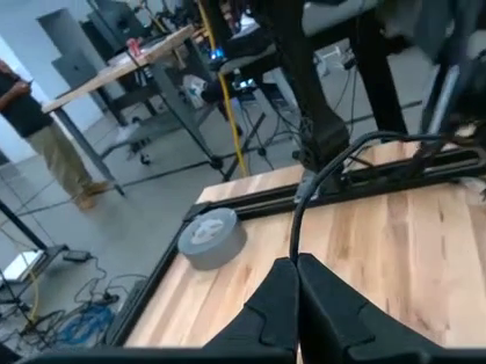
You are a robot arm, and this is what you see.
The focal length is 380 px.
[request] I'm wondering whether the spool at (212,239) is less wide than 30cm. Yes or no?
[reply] Yes
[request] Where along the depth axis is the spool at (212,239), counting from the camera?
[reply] It's about 29.0in away.
